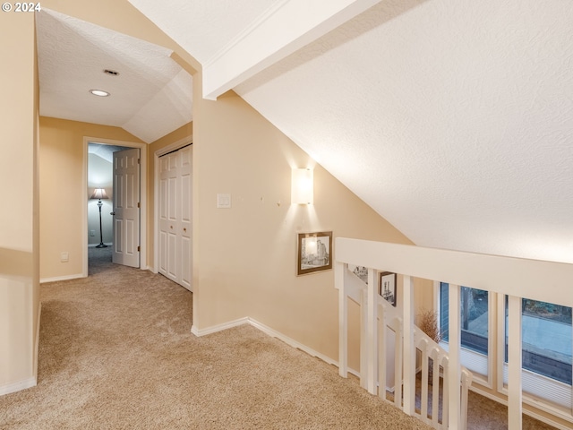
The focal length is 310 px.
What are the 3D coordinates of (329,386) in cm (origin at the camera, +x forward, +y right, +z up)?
(167, 24, -93)

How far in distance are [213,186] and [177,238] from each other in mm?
1722

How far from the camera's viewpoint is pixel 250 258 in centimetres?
278

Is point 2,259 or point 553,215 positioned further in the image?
point 553,215

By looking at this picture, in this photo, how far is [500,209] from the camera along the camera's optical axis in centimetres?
249

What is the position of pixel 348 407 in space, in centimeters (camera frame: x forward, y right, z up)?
(149, 30, -93)

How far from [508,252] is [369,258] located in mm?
2433

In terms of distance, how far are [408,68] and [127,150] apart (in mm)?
4500

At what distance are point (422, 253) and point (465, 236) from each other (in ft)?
7.71

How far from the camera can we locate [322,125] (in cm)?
255

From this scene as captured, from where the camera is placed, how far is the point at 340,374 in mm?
1713

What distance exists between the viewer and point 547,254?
277 centimetres

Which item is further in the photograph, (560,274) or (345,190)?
(345,190)

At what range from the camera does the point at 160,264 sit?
4344mm

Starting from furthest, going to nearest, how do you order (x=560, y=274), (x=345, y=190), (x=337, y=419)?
(x=345, y=190) > (x=337, y=419) > (x=560, y=274)

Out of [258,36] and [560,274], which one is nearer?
[560,274]

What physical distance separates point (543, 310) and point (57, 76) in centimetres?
582

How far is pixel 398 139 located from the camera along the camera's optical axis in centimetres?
226

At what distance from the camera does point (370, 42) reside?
1.67 metres

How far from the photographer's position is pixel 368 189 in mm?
3271

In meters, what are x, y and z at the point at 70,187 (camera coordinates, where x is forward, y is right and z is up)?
(4.04, -2.84, 0.36)

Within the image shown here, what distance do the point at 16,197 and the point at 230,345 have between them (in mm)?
1573

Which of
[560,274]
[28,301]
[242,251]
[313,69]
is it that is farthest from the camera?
[242,251]
